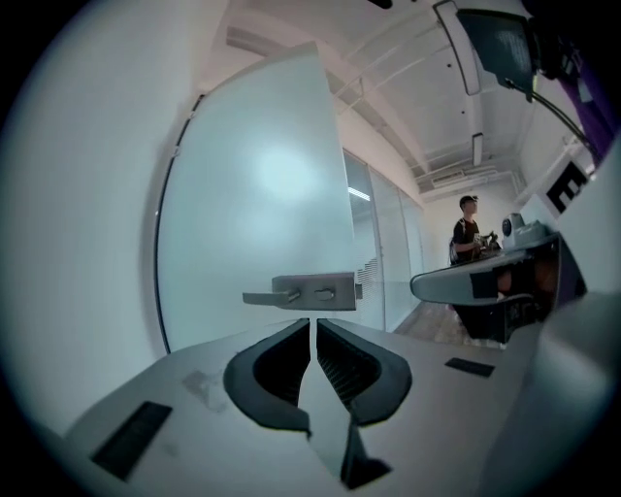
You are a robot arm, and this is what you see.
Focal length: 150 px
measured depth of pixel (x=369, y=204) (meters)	1.73
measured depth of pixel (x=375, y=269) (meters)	1.65
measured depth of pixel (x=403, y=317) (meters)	2.02
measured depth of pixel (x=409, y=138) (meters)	2.30
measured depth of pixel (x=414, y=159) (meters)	3.18
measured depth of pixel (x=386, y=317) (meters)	1.70
